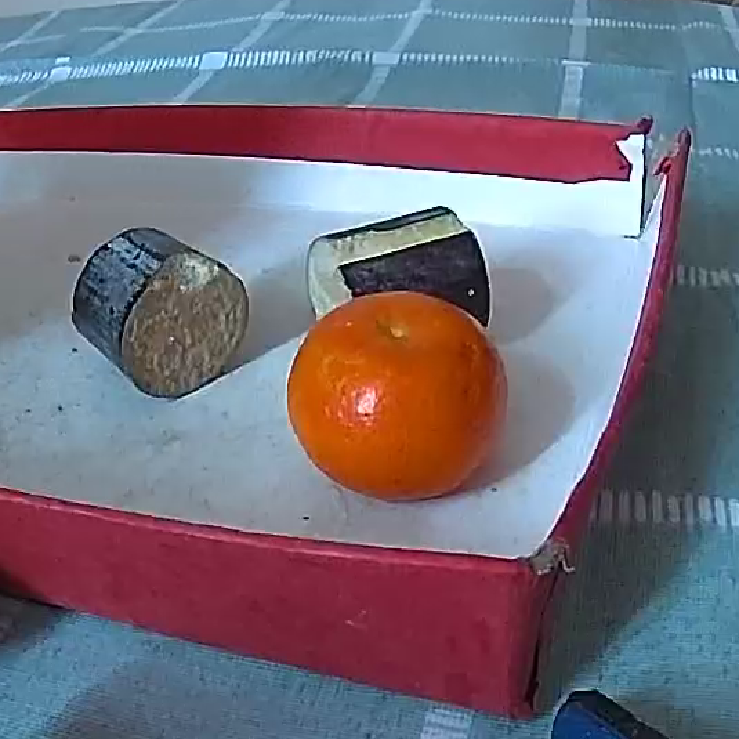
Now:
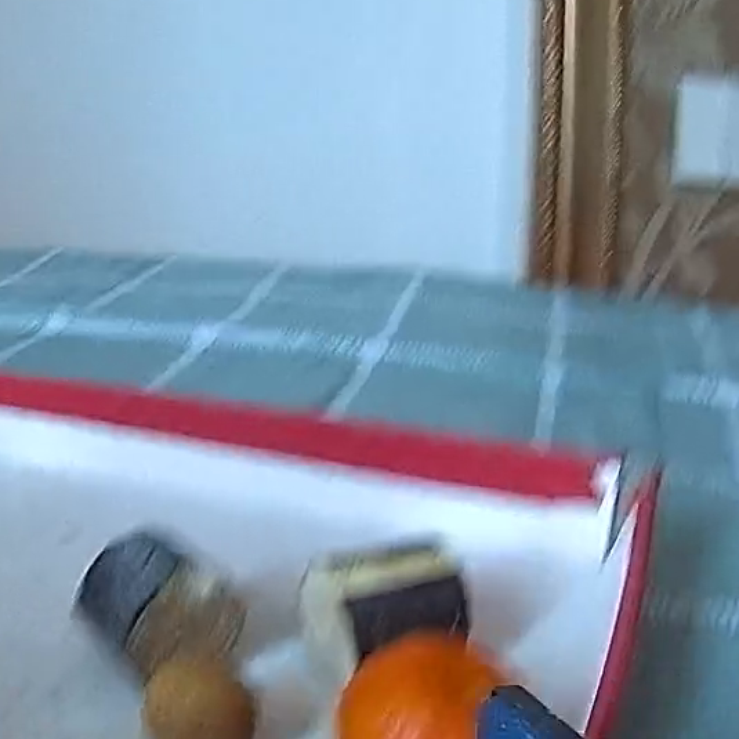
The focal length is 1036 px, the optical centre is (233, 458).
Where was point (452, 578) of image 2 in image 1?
[463, 238]
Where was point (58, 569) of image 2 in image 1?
[59, 288]
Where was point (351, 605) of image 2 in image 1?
[347, 270]
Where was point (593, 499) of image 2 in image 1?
[620, 175]
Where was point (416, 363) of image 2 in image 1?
[431, 68]
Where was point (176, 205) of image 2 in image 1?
out of view
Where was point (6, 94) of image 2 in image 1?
out of view
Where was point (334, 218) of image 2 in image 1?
out of view
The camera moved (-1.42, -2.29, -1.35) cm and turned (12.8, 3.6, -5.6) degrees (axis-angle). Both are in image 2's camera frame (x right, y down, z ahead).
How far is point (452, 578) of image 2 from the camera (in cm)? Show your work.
Match in image 1: (463, 238)
Lens distortion: too large to triangulate
Depth ≈ 25.6 cm
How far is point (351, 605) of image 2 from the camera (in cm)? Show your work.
Match in image 1: (347, 270)
Lens distortion: small
Without the rotation = (347, 270) rotated by (-12.8, -3.6, 5.6) degrees = (286, 512)
Disparity in y = 512 − 605 = -93 px
Pixels from centre = 512 − 458 = 54 px
Depth = (focal length × move down − pixels from centre × move ahead) / disparity = (1036 × (-2.29) − 54 × (-1.35)) / (-93) = (-2372.44 − (-72.9)) / (-93) = -2299.54 / (-93) = 24.7 cm
